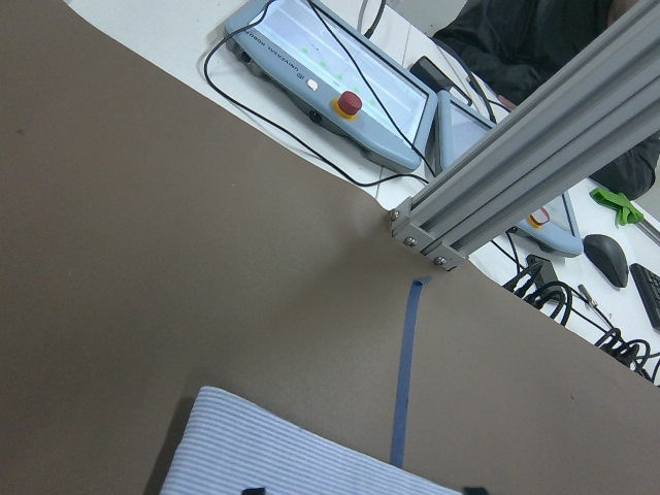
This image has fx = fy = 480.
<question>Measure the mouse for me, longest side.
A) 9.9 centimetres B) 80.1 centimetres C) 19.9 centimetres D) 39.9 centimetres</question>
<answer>A) 9.9 centimetres</answer>
